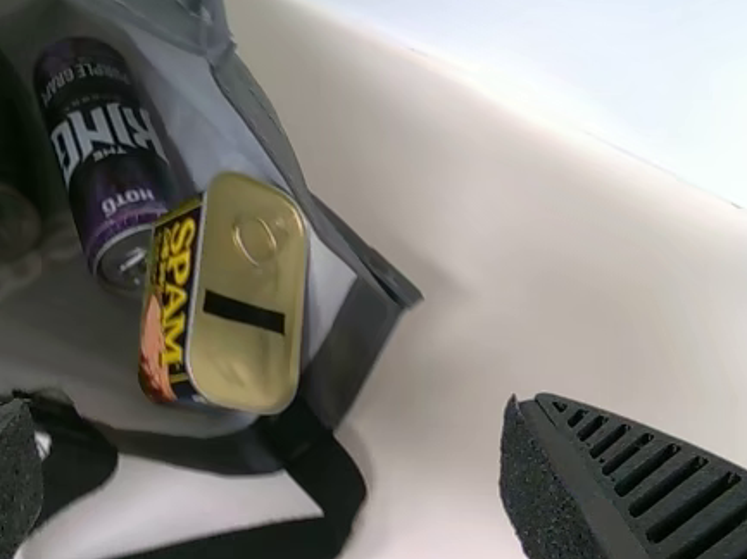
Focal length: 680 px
> Find the true width of the purple can at (106, 159).
Options: 29 mm | 51 mm
51 mm
> What's the depth to the purple can at (106, 159)?
Options: 100 mm | 149 mm | 328 mm | 221 mm
328 mm
